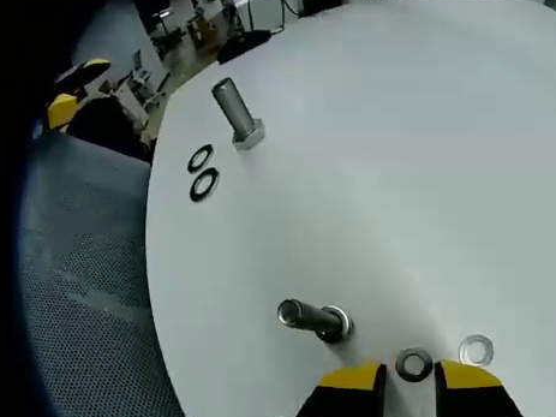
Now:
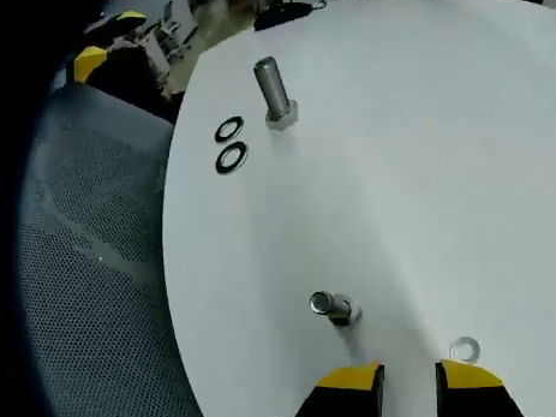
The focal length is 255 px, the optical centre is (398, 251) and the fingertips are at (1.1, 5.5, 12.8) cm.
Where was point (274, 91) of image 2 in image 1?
[236, 111]
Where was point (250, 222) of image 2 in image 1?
[228, 245]
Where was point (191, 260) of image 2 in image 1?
[175, 291]
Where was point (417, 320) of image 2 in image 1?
[423, 321]
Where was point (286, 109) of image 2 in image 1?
[251, 128]
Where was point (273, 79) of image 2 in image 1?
[233, 99]
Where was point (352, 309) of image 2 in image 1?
[343, 322]
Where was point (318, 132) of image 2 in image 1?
[290, 148]
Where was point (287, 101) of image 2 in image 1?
[251, 120]
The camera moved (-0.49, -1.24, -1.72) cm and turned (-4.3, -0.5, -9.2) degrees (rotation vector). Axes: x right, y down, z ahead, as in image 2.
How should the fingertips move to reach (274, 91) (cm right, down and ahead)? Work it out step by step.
In image 1: (236, 111)
Lens distortion: too large to triangulate
Estimated depth ≈ 16.2 cm
Right of the camera ≈ -10.4 cm
Down from the camera ≈ -13.3 cm
Offset = (right, down, depth) - fingertips = (-10.4, -13.3, 16.2) - (1.1, 5.5, 12.8) = (-11.5, -18.8, 3.4) cm
Between the fingers? no
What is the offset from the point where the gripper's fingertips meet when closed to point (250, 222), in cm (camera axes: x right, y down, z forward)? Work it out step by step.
In image 1: (228, 245)
Lens distortion: large, but it mostly cancels out here
With the camera's turn undone = (228, 245) rotated by (4.3, 0.5, 9.2) degrees = (234, 199)
Disparity in y = 199 - 222 = -23 px
Pixels from centre = 199 - 251 = -52 px
Depth = (focal length * move down - pixels from centre * move ahead) / disparity = (255 * (-1.24) - (-52) * (-1.72)) / (-23) = (-316.2 - 89.44) / (-23) = -405.64 / (-23) = 17.6 cm
Right of the camera ≈ -11.8 cm
Down from the camera ≈ -2.3 cm
Offset = (right, down, depth) - fingertips = (-11.8, -2.3, 17.6) - (1.1, 5.5, 12.8) = (-12.9, -7.8, 4.8) cm
Between the fingers? no
